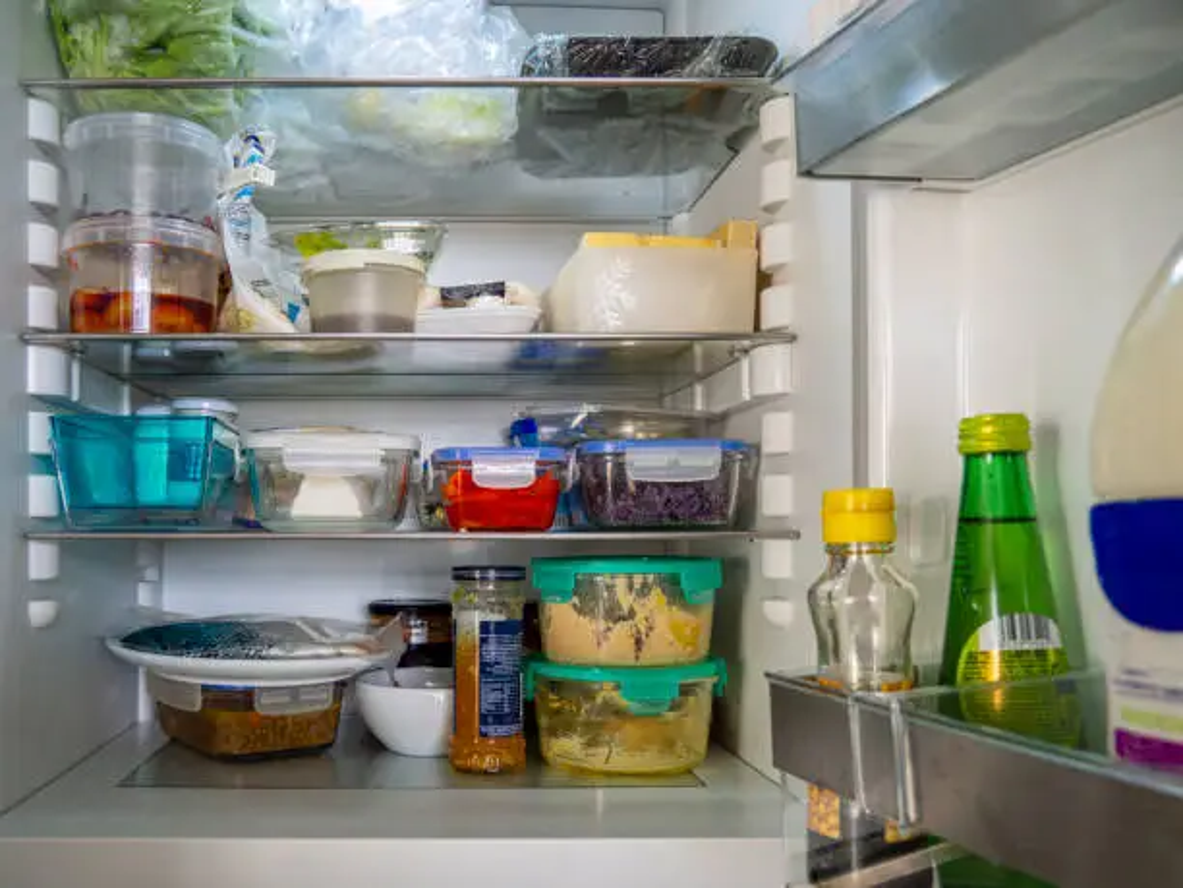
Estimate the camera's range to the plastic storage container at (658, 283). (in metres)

1.27 metres.

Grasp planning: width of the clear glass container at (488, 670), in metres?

0.05 metres wide.

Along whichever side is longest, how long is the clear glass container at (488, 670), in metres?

Looks like 0.15 metres.

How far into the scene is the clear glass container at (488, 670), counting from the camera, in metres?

Close to 1.26 metres.

